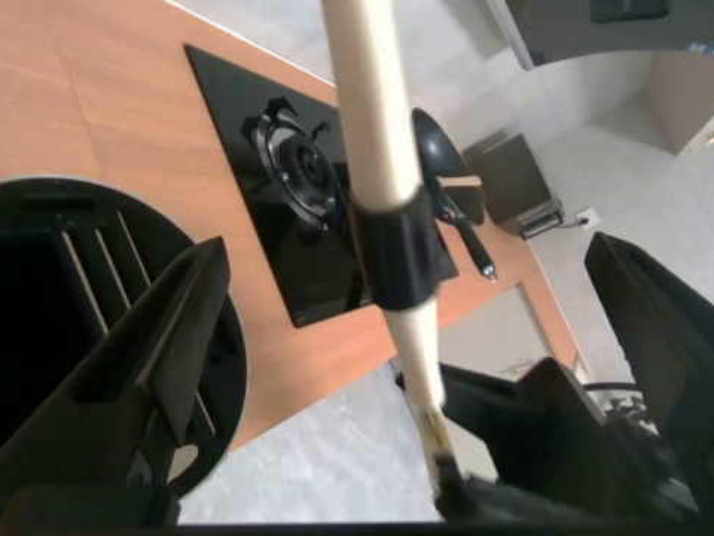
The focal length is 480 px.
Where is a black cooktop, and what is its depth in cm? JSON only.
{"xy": [295, 203], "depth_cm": 72.5}
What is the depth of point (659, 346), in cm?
9.3
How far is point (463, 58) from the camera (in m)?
1.264
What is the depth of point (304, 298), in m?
0.649
